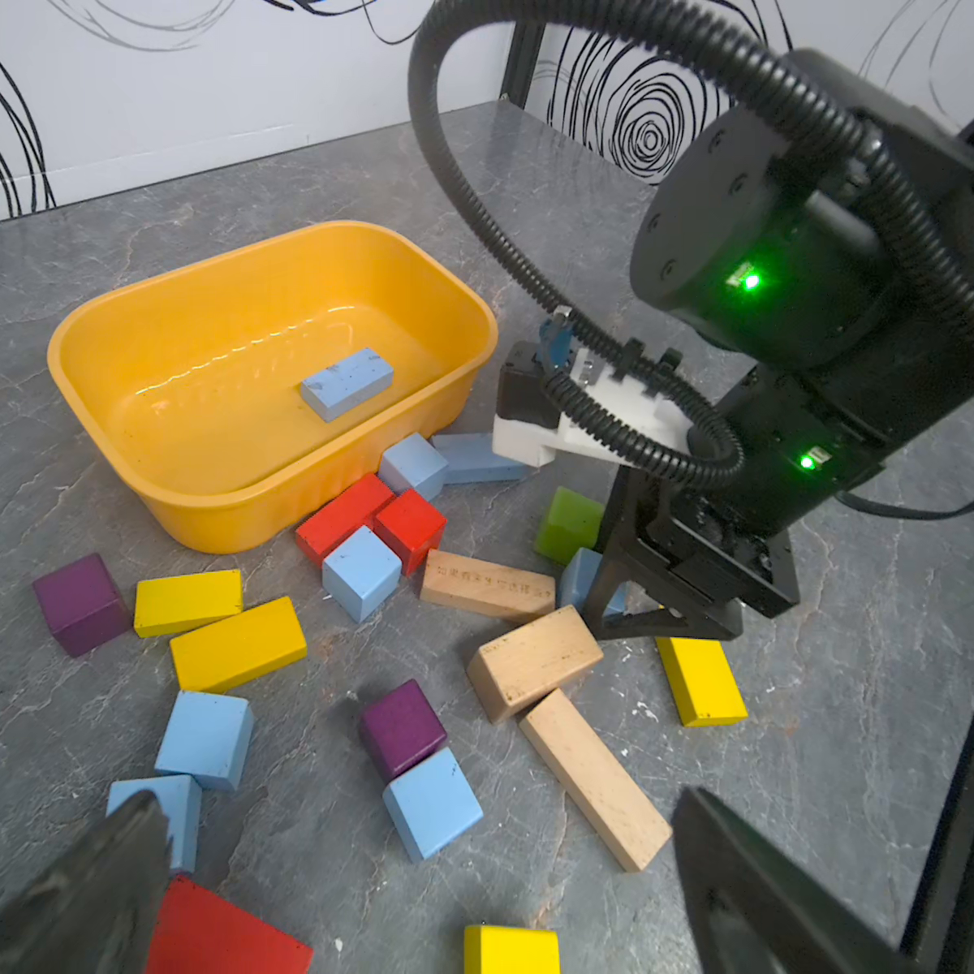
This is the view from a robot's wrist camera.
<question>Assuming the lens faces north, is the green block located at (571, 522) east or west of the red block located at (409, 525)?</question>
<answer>East</answer>
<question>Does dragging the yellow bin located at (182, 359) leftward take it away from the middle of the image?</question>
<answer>Yes</answer>
